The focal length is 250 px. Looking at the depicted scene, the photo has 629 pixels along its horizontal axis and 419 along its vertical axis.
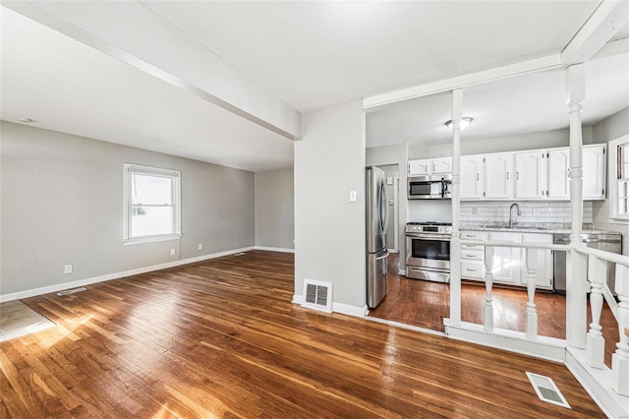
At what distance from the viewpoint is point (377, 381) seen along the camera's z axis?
1.78 metres

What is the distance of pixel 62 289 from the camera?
3924 millimetres

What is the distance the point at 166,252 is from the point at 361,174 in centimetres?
484

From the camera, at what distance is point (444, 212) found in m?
4.83

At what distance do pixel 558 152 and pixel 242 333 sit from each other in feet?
16.9

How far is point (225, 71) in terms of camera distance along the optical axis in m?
2.16

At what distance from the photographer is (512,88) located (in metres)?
2.57

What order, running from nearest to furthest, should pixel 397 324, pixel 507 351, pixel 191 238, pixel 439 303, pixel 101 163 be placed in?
pixel 507 351 < pixel 397 324 < pixel 439 303 < pixel 101 163 < pixel 191 238

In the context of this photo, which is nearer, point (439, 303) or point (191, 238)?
point (439, 303)

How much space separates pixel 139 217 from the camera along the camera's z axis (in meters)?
5.01

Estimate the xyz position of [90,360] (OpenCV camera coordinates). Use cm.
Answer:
(-189, 127, 207)

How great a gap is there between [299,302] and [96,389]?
2040 mm

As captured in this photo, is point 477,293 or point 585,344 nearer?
point 585,344

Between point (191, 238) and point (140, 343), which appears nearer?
point (140, 343)

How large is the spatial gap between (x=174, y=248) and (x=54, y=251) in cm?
197

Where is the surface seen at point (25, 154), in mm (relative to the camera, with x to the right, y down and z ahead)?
(-4263, -803, 3613)

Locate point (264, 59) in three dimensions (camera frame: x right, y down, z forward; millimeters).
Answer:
(-430, -1298, 2125)

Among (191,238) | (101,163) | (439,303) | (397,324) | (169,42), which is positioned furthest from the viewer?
(191,238)

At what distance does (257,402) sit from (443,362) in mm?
1466

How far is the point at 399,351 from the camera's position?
7.04ft

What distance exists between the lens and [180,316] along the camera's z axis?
9.64 feet

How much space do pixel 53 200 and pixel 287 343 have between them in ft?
14.5

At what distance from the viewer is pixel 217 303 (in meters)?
3.34
